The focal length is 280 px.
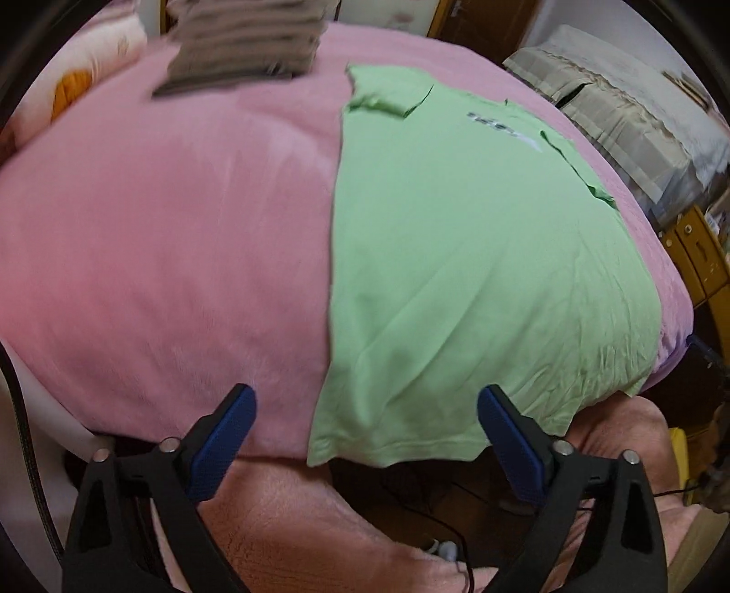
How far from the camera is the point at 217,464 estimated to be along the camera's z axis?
7.1cm

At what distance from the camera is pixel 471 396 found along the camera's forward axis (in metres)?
0.17

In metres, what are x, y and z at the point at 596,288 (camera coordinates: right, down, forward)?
(0.229, -0.021, 0.205)

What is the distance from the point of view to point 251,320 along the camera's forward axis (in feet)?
0.46

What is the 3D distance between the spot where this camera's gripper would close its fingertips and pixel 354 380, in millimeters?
15

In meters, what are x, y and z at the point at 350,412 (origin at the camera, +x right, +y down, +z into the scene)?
(-0.007, 0.056, 0.145)

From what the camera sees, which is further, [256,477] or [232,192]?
[232,192]

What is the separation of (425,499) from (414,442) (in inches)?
17.69

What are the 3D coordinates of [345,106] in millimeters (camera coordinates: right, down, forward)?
(-21, -227, 254)

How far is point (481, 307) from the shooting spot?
6.48 inches

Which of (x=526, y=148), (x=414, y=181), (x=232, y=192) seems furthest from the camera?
(x=526, y=148)

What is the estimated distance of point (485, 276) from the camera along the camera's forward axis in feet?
0.56

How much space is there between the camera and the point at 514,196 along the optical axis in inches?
8.99

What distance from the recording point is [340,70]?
33.9cm

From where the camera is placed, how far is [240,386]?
102 mm

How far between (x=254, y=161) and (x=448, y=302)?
0.18 m

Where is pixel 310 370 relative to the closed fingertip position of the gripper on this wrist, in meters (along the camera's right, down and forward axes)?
(-0.029, -0.002, 0.015)

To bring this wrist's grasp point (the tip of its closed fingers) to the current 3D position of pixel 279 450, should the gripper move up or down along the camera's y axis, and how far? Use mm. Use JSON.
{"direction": "down", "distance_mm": 46}

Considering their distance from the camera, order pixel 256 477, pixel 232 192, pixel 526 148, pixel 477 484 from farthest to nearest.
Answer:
1. pixel 477 484
2. pixel 526 148
3. pixel 232 192
4. pixel 256 477

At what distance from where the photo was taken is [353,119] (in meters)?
0.24

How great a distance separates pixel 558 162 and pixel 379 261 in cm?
41.1

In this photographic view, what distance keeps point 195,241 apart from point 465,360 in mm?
182

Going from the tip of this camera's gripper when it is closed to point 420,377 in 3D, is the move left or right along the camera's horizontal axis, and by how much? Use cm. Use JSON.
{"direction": "right", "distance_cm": 3.2}

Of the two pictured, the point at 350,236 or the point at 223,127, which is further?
the point at 223,127

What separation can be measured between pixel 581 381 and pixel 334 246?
244 millimetres

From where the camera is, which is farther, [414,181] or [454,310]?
[414,181]

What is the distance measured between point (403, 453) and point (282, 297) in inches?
4.89
